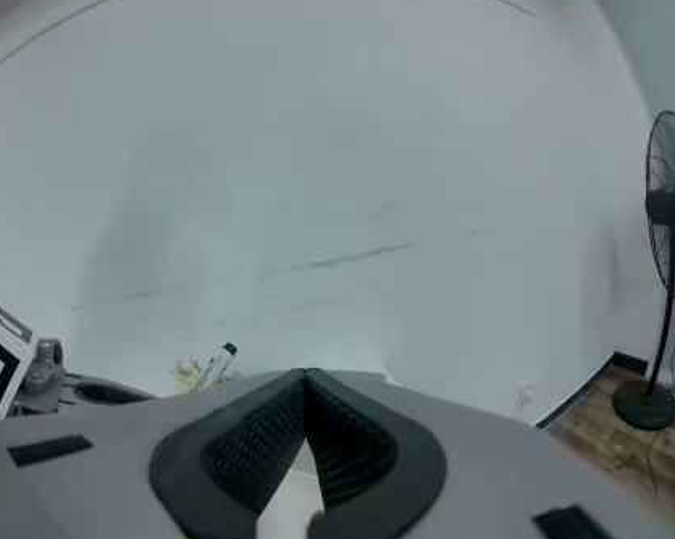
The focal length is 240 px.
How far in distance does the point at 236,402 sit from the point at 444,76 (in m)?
0.972

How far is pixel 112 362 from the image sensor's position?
50.9 cm

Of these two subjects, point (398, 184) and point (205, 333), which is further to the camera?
point (398, 184)

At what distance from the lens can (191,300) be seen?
54.9cm

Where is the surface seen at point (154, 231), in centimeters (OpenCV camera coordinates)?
(-46.0, -9.0, 50.7)

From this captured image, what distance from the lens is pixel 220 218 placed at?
0.545 metres

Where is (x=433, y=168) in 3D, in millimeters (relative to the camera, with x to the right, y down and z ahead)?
(286, -289, 661)

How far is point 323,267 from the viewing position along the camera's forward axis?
618 mm

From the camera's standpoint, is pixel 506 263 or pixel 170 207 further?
pixel 506 263

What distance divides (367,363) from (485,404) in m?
0.558

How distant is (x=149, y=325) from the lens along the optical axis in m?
0.528

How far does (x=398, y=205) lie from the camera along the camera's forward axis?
64.7 cm

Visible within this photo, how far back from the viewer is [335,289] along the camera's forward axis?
0.631m

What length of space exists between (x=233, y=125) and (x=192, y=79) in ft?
0.642

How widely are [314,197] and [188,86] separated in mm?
475

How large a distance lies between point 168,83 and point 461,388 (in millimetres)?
1314

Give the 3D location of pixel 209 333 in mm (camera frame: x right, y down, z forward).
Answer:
(-327, 170, 569)

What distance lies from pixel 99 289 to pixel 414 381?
95.4 cm

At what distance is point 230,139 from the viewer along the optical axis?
526 mm

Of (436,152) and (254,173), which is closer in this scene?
(254,173)

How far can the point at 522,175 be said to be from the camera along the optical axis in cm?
75.1
